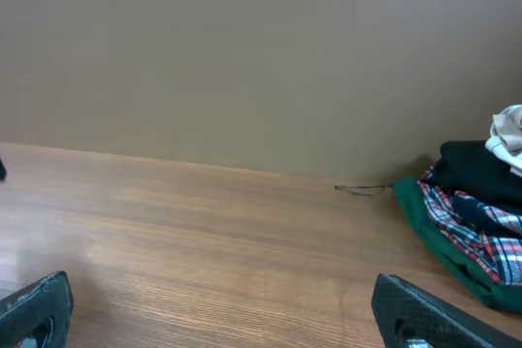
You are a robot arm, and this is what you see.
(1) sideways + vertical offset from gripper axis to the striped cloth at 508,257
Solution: Aligning the claw with the striped cloth at 508,257 in gripper coordinates takes 11.0 inches to the right and 5.4 inches down.
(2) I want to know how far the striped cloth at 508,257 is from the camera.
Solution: From the lens, the striped cloth at 508,257 is about 12.3 inches away.
